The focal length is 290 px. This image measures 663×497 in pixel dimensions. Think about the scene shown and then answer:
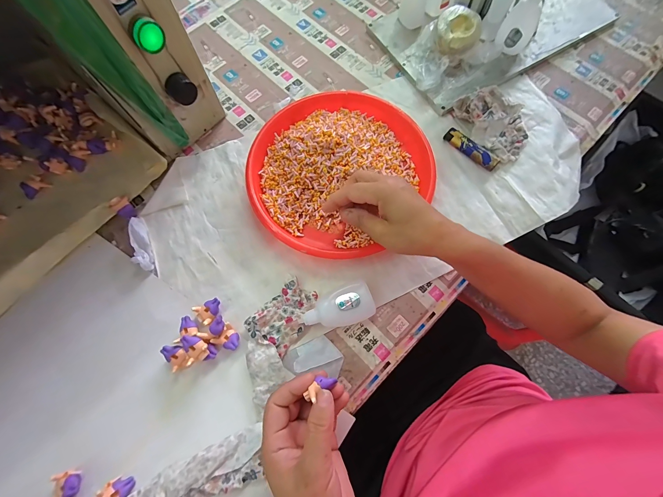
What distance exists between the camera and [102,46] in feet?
0.845

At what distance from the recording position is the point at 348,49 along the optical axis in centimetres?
46.1

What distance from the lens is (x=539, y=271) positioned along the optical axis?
298mm

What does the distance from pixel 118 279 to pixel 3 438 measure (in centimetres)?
19.3

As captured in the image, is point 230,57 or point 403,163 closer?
point 403,163

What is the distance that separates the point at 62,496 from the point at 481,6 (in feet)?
2.608

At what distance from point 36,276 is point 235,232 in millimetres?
237

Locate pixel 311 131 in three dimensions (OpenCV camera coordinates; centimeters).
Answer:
(-2.6, -15.0, 36.8)

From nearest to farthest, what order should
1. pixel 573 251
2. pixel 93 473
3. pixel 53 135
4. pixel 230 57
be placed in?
pixel 93 473 < pixel 53 135 < pixel 230 57 < pixel 573 251

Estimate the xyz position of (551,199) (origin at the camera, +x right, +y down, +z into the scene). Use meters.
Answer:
(0.284, -0.064, 0.369)

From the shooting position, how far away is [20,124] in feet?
1.264

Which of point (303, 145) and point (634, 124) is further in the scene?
point (634, 124)

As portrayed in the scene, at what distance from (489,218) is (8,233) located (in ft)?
1.990

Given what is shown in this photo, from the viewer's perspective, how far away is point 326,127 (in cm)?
37.2

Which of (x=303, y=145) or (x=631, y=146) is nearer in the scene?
(x=303, y=145)

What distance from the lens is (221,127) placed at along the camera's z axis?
0.424m

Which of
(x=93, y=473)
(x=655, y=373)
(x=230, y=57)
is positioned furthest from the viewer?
(x=230, y=57)

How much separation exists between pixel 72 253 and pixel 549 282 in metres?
0.555

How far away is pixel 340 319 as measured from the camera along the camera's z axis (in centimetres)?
31.6

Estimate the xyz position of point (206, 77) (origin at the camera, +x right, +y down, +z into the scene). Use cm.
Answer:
(-15.9, -21.7, 36.3)

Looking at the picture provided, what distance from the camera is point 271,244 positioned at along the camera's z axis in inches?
14.49

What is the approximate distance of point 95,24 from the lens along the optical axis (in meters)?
0.246

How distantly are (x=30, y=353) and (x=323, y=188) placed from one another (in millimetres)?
384
